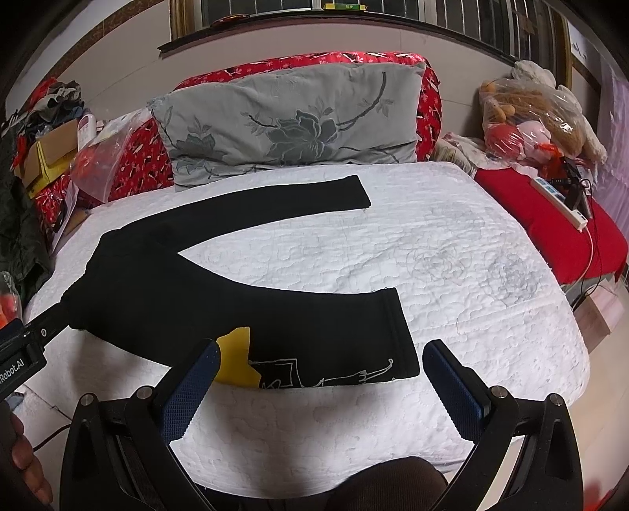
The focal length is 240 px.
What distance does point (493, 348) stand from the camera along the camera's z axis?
0.674 ft

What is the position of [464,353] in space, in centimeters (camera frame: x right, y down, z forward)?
(15.5, 9.1, 20.7)

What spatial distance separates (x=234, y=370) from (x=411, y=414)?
0.559 ft

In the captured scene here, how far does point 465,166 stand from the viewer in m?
0.654

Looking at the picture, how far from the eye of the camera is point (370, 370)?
0.203 meters

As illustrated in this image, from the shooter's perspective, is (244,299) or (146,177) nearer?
(244,299)

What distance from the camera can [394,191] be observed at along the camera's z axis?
419mm

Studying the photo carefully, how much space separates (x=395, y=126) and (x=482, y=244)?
1.094 feet

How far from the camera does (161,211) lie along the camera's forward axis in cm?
42.8

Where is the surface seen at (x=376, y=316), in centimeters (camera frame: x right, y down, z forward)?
(6.0, 5.1, 24.0)

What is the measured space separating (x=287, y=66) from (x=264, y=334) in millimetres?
596

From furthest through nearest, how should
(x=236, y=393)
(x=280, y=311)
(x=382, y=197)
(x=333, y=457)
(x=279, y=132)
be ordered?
(x=279, y=132) > (x=382, y=197) > (x=280, y=311) > (x=236, y=393) > (x=333, y=457)

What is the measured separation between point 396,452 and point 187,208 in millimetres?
464

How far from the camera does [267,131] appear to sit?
459 millimetres

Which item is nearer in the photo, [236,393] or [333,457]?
[333,457]

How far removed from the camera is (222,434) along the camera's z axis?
6.50 inches

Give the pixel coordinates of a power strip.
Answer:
[558,196]

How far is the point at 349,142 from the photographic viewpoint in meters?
0.497
